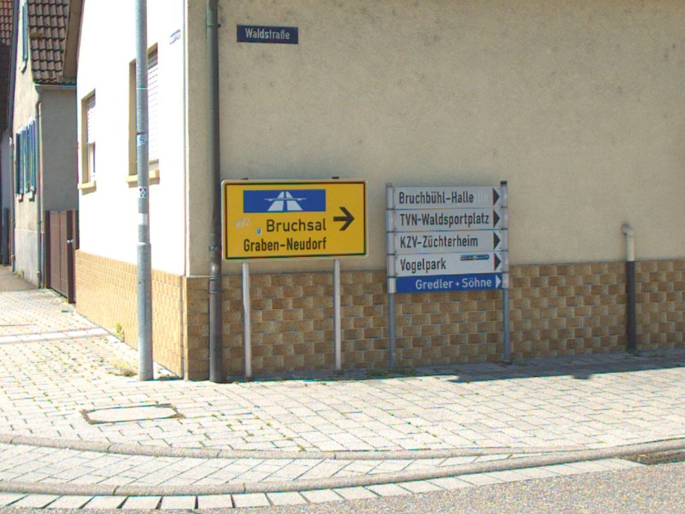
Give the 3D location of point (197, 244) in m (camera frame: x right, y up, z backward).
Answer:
(-1.33, 0.11, -10.16)

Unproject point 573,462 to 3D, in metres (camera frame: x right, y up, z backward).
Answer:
(1.52, -1.29, -7.50)

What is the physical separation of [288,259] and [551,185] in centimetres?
300

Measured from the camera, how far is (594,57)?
11590mm

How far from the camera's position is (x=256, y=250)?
1005 centimetres

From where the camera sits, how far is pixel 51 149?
22.9 meters

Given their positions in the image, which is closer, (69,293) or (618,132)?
(618,132)

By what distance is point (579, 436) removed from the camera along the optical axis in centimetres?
800

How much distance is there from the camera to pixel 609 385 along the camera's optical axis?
9.96 meters

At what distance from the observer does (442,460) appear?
23.9ft

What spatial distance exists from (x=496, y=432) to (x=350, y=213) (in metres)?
2.94

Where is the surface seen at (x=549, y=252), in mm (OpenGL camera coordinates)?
(2109, 49, -11456)

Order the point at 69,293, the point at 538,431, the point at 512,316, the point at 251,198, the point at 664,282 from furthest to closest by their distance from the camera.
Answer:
the point at 69,293, the point at 664,282, the point at 512,316, the point at 251,198, the point at 538,431

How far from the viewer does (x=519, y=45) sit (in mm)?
11274

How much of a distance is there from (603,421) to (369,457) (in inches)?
83.7

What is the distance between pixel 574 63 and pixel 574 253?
1.87m

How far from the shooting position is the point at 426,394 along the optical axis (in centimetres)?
948

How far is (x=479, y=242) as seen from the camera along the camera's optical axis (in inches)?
434

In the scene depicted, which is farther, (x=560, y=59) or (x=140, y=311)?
(x=140, y=311)

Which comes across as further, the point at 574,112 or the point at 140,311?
the point at 140,311

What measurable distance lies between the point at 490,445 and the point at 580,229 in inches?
173

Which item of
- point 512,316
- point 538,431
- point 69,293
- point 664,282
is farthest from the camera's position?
point 69,293

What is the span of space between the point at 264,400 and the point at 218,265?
4.27 feet
